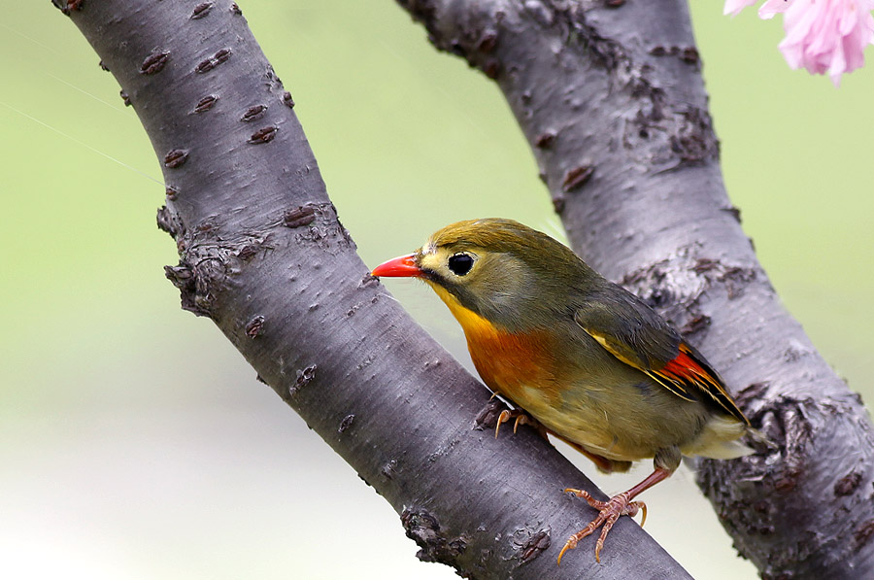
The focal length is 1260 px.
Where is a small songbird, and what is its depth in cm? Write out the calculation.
Location: (579, 356)
Edge pixels: (433, 236), (730, 458)
Span in pixels = √((730 - 433)² + (458 - 236)²) = 371 px
True span ≈ 10.2 cm
Distance from the camera = focal length · true span / span in pixels = 1260 · 10.2 / 371 = 34.6 cm
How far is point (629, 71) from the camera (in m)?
0.415
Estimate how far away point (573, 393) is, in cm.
33.4
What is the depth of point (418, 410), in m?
0.294
